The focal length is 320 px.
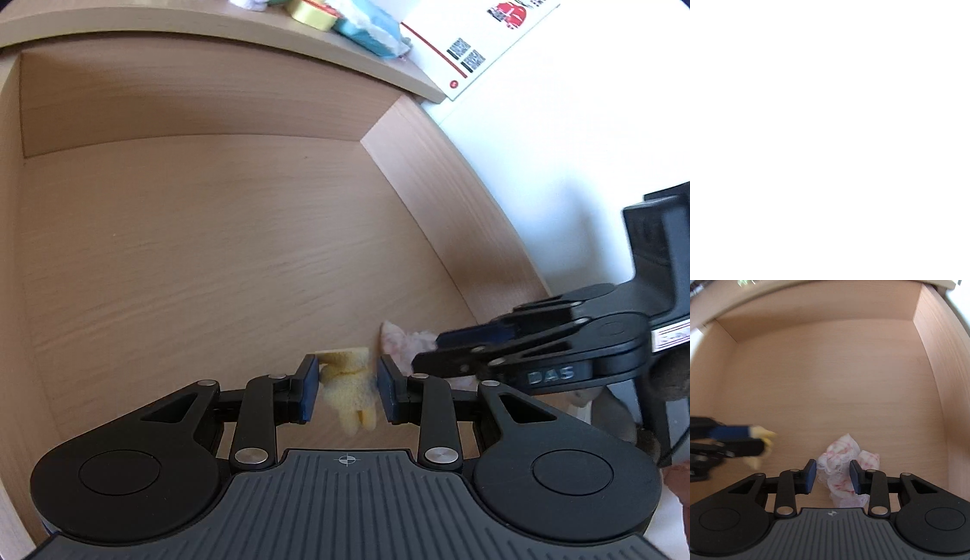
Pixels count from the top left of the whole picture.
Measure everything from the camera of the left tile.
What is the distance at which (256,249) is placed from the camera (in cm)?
22.1

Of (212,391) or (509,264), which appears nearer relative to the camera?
(212,391)

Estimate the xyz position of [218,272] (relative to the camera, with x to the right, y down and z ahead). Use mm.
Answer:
(-81, -11, 195)

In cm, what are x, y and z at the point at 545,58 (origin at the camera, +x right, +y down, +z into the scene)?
(23.3, -27.3, 25.1)

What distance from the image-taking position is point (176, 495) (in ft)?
0.149

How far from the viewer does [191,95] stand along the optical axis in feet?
0.598

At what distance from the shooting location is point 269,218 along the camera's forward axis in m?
0.240

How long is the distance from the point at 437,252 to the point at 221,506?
1.195 feet

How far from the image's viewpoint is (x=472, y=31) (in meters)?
0.280

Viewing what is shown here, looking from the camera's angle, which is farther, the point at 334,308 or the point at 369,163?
the point at 369,163

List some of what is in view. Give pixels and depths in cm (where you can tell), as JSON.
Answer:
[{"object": "cloth", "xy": [398, 338], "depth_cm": 26.4}, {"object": "wooden drawer", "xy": [207, 241], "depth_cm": 19.9}, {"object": "white wall", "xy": [581, 128], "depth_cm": 25.7}, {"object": "blue packet", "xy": [370, 31]}, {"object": "small yellow plush toy", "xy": [351, 390]}]

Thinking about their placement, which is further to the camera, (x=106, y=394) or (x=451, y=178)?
(x=451, y=178)

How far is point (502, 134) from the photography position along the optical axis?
323 mm

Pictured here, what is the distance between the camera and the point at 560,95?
0.260 metres

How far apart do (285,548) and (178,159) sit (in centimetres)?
24.9

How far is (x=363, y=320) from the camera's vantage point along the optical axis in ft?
0.835

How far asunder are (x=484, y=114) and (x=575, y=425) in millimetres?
376

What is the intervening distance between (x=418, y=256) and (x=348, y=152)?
0.473ft
